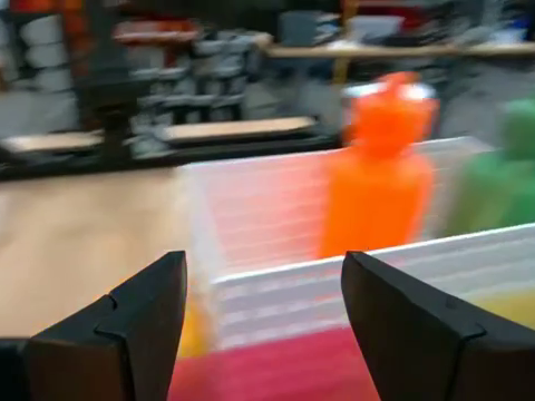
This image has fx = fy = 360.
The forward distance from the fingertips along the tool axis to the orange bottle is 14 centimetres.
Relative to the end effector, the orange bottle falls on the right.
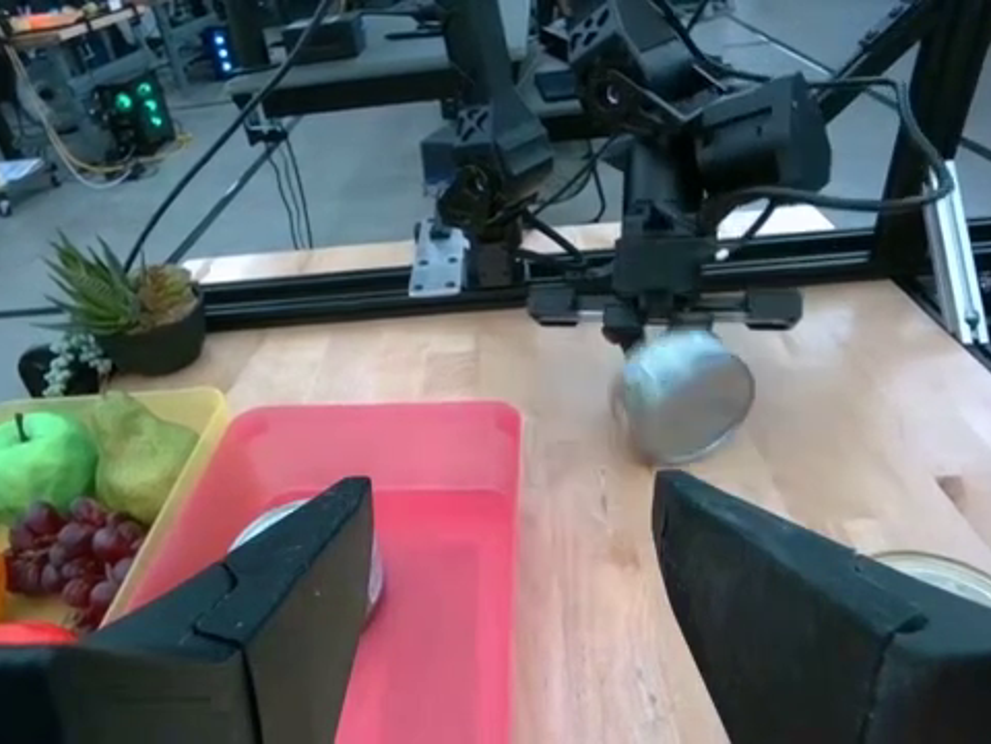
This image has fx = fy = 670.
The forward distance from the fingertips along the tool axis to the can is 29 centimetres.
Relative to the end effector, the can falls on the right.
